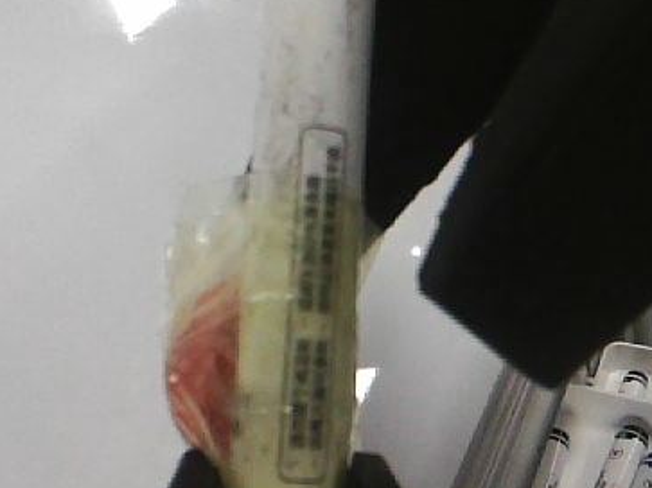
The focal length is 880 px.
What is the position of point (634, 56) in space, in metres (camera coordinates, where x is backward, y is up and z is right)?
(-0.075, 0.015, 0.025)

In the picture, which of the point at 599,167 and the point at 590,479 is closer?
the point at 599,167

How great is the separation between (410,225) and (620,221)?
0.214 m

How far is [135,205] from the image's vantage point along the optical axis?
0.817 feet

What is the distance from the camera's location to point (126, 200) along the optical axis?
0.817 feet

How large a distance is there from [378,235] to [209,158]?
15.7cm

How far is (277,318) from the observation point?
101 millimetres

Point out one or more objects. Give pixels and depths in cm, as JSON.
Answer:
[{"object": "white marker pen", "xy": [300, 339], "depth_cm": 10.1}]

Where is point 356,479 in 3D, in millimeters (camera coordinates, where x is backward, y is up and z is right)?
(-104, -28, 4)

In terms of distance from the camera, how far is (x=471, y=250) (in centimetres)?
9.2

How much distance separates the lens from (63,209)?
0.784 ft

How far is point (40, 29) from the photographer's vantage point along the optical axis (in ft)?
0.892

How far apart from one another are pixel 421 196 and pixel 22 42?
0.453 ft

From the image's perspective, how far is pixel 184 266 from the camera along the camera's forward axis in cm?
11.2

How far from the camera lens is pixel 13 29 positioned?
0.268 metres

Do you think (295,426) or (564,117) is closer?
(564,117)

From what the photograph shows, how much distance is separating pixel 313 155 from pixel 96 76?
18.5cm

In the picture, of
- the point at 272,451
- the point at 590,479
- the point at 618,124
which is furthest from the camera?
the point at 590,479
